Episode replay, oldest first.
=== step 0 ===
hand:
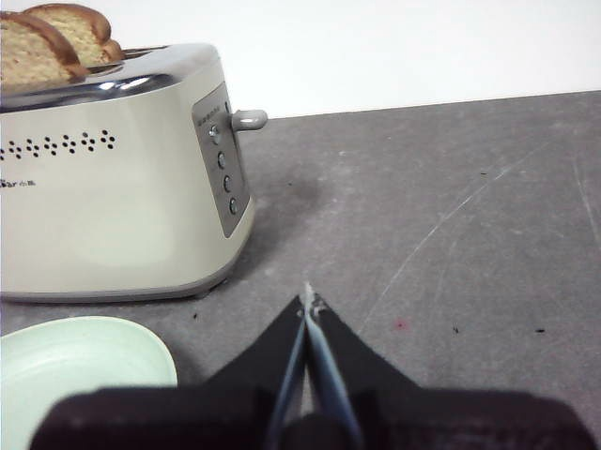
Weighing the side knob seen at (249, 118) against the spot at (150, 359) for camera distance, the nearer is the spot at (150, 359).
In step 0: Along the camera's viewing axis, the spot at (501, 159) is 51.7cm out.
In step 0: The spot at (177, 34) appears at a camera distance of 72.7cm.
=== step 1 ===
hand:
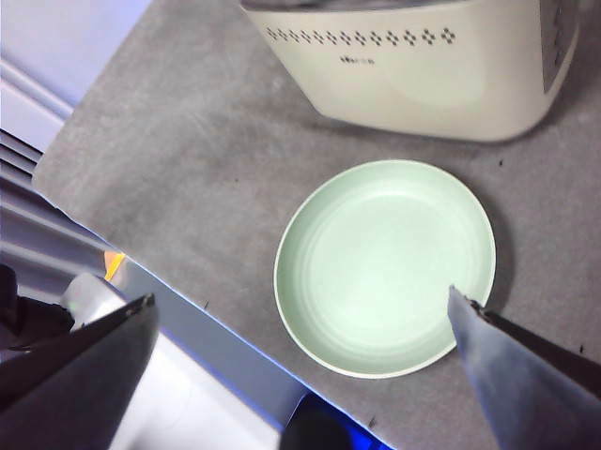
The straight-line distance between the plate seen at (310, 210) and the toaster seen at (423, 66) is 17.7cm.
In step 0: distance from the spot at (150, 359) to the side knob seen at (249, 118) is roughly 20.2cm
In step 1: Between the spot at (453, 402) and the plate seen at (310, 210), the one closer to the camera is the spot at (453, 402).
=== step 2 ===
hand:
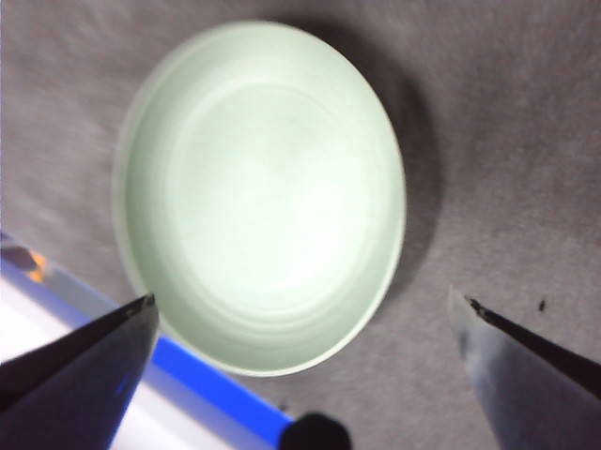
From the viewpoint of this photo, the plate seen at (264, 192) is 26.5cm away.
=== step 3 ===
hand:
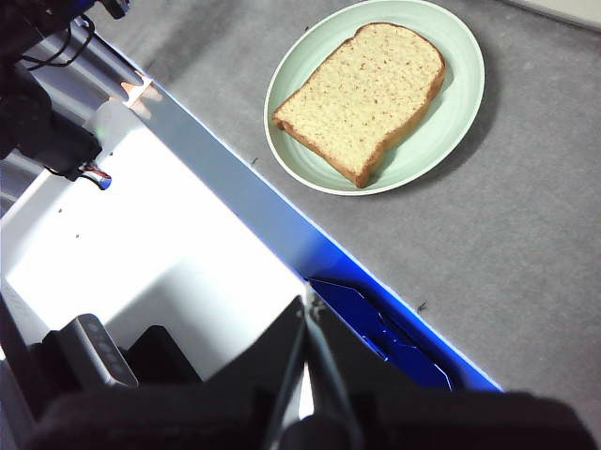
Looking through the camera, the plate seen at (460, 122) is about 35.7cm away.
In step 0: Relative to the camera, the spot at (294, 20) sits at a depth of 69.1cm.
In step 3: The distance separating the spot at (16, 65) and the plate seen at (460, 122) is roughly 40.6cm.
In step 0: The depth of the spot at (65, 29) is 34.2cm.
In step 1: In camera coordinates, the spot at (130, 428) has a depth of 45.2cm.
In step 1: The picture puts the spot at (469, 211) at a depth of 36.0cm.
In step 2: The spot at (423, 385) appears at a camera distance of 23.0cm.
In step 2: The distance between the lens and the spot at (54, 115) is 36.2cm.
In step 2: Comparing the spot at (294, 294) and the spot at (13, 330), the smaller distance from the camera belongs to the spot at (294, 294).
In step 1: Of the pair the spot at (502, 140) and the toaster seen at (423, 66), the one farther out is the spot at (502, 140).
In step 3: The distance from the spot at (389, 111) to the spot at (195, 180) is 21.5cm.
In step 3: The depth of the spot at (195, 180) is 45.2cm.
